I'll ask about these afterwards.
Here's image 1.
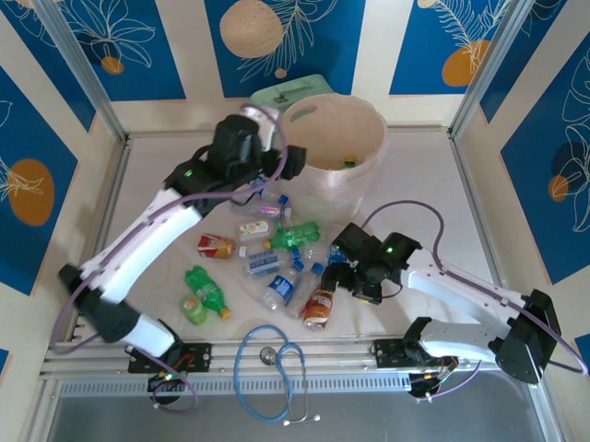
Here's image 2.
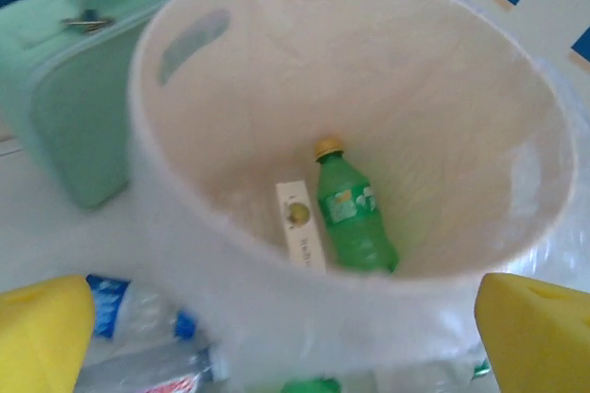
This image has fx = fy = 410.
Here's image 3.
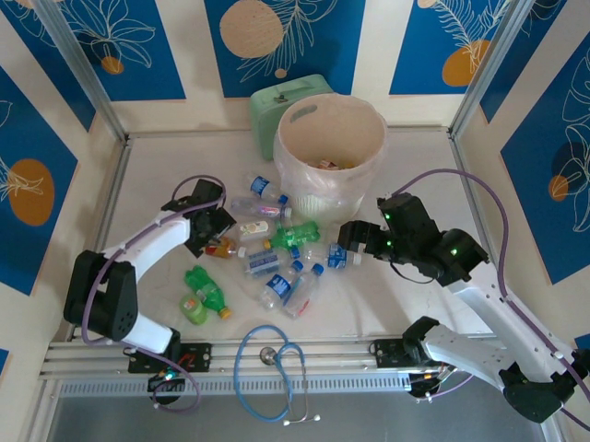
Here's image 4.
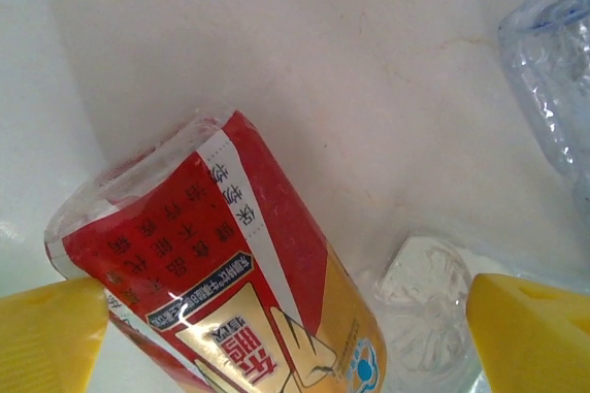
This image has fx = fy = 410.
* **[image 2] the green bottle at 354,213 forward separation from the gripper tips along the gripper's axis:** 268 mm
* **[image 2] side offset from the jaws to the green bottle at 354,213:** 74 mm to the right
